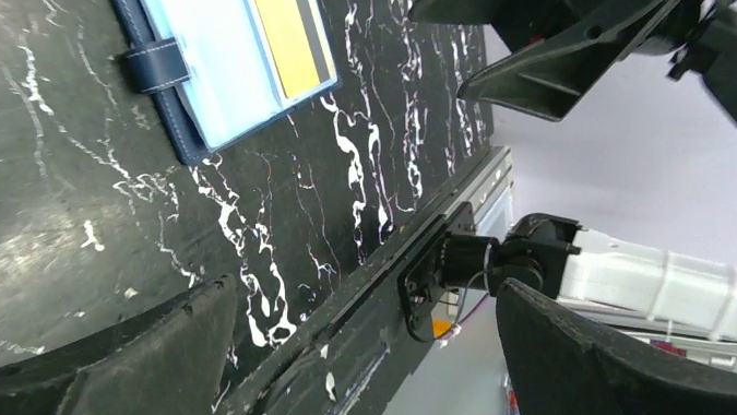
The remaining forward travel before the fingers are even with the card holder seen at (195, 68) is 14.2 cm.
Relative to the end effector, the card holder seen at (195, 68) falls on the left.
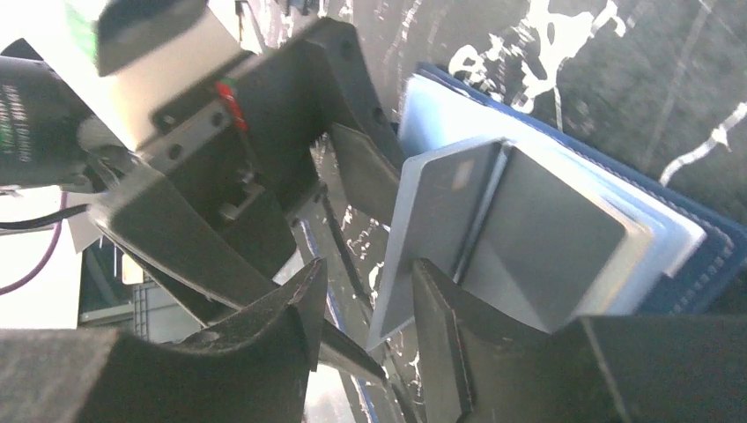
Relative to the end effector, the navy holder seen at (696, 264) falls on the right.
